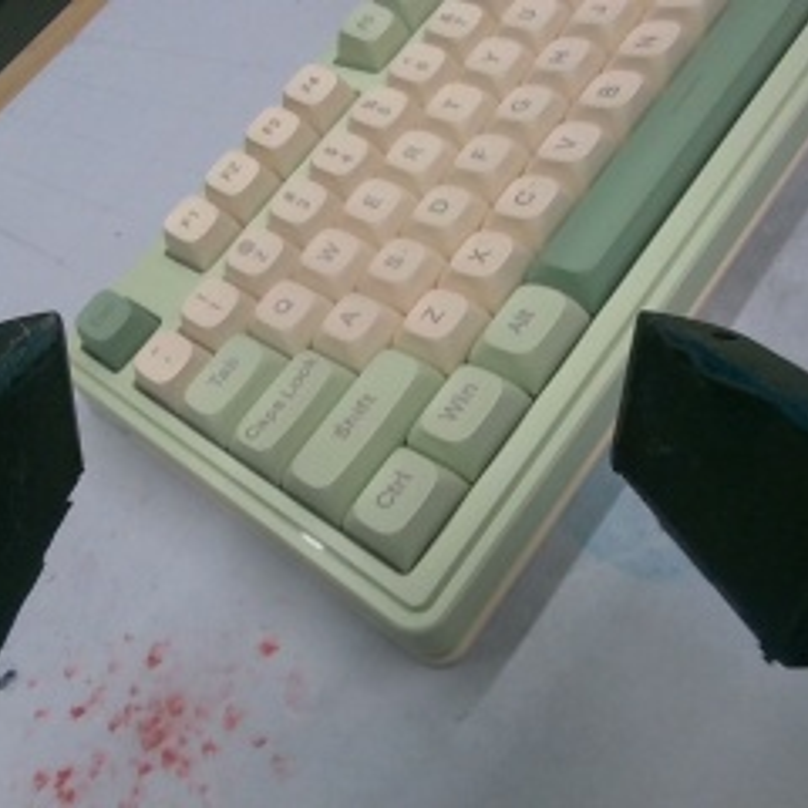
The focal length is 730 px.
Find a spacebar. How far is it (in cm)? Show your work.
Position in the image: (584, 260)
Edges: (643, 122), (703, 166)
Size in the image = sqrt((703 - 643)^2 + (166 - 122)^2) = 74 px
Actual size: about 1.7 cm
Depth = focal length * actual size / size in the image = 730 * 1.7 / 74 = 16.8 cm
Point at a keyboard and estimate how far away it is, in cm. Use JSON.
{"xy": [499, 176], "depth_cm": 18.4}
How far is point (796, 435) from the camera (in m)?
0.073
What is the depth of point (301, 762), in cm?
15.7
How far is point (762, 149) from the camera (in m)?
0.167
